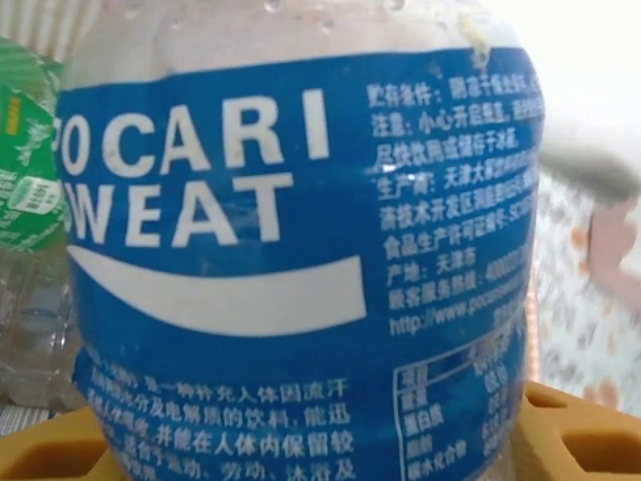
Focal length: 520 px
**Report the point-to-point distance between point [627, 291] and the blue label at [301, 267]. Answer in centimeters.**
74cm

**what depth is point [627, 291] at
Answer in centimeters.**
67cm

**Which is closer to the camera if you compare the blue label at [301, 267] and point [569, 91]?**
the blue label at [301, 267]

**camera to point [536, 393] distance pls
Answer in centimeters.**
8cm

**Guess how far point [40, 258] is from the lens. Answer in centimeters.**
17cm

**When you look at this picture and think about how far things are from the camera, which would you say is nearer, point [88, 189] or point [621, 7]?**
point [88, 189]

**Estimate the camera's range to point [523, 79]. Answer in centimeters.**
6cm

